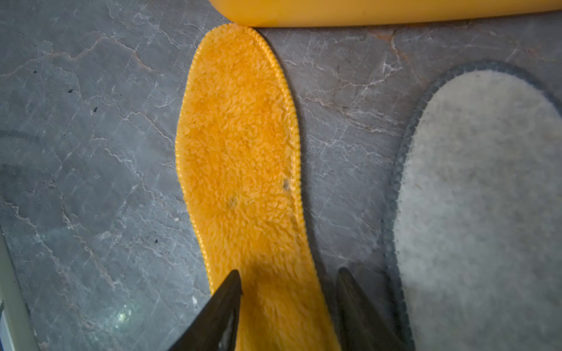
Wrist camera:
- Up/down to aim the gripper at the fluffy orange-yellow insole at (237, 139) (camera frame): Up
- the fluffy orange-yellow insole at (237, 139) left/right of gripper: Left
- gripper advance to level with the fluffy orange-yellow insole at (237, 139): 0.050 m
